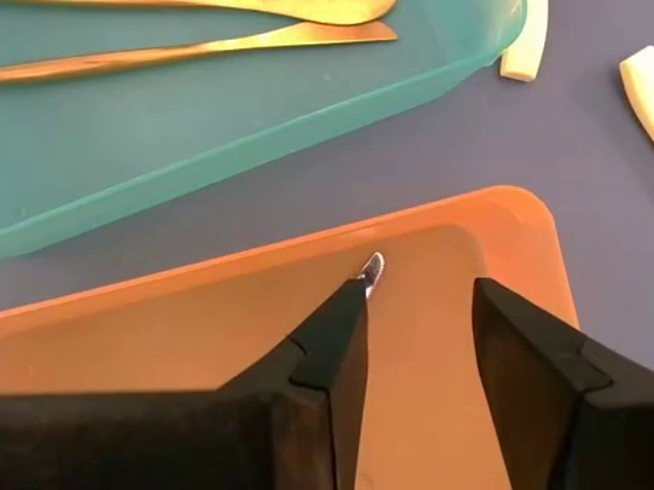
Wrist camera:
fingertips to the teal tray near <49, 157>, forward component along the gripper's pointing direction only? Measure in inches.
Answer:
4.5
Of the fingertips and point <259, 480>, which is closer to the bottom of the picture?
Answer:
Point <259, 480>
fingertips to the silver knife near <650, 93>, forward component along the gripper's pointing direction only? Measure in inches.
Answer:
5.7
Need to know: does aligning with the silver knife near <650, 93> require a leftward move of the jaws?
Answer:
No
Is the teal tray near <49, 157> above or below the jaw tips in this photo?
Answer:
Above
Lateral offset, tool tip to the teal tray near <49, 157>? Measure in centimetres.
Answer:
left by 16.0
